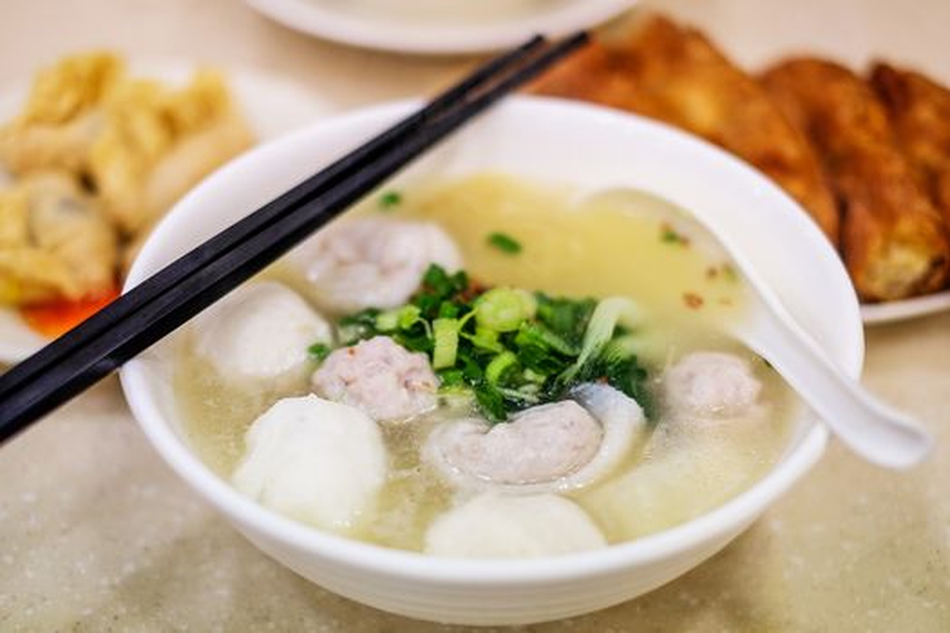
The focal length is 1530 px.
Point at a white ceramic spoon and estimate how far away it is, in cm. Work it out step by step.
Position in the image: (804, 360)
Endpoints: (634, 190), (909, 465)
Size in pixels = sqrt((909 - 634)**2 + (465 - 190)**2) = 389 px
Physical size ~ 9.4 cm
Depth = focal length * physical size / size in pixels = 1530 * 9.4 / 389 = 37.0 cm
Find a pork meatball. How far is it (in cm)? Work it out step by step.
Position in the image: (371, 261)
Endpoints: (303, 273), (456, 248)
Size in pixels = sqrt((456 - 303)**2 + (273 - 248)**2) = 155 px
Physical size ~ 4.6 cm
Depth = focal length * physical size / size in pixels = 1530 * 4.6 / 155 = 45.4 cm
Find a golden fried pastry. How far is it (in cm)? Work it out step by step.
Position in the image: (697, 103)
Endpoints: (589, 46), (835, 205)
Size in pixels = sqrt((835 - 589)**2 + (205 - 46)**2) = 293 px
Physical size ~ 10.1 cm
Depth = focal length * physical size / size in pixels = 1530 * 10.1 / 293 = 52.7 cm
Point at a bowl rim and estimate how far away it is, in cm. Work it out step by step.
Position in the image: (478, 568)
Endpoints: (125, 395), (858, 373)
Size in pixels = sqrt((858 - 125)**2 + (395 - 373)**2) = 733 px
Physical size ~ 16.6 cm
Depth = focal length * physical size / size in pixels = 1530 * 16.6 / 733 = 34.6 cm
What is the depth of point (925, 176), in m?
0.52
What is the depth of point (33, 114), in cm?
54.6
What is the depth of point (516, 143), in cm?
48.7
